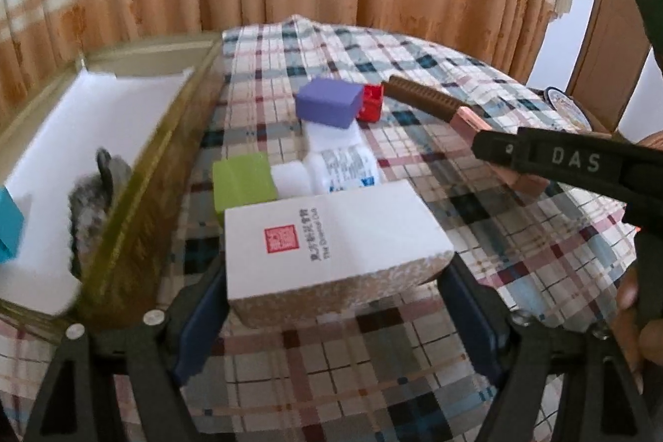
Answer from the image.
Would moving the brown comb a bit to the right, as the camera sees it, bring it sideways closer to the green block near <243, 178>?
No
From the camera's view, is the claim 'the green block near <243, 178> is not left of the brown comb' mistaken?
Yes
